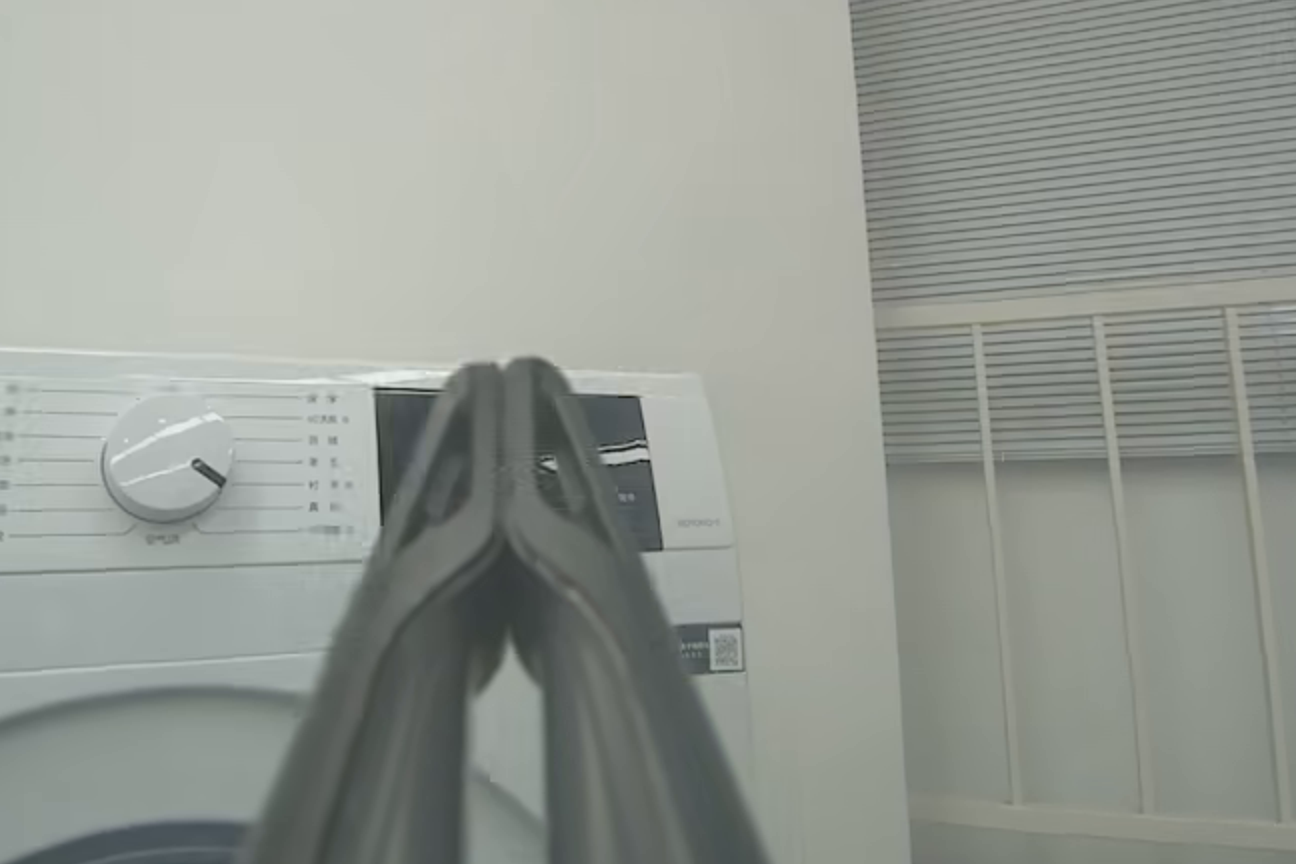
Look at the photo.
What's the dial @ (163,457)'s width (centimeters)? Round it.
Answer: 6 cm
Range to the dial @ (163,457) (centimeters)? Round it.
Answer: 43 cm
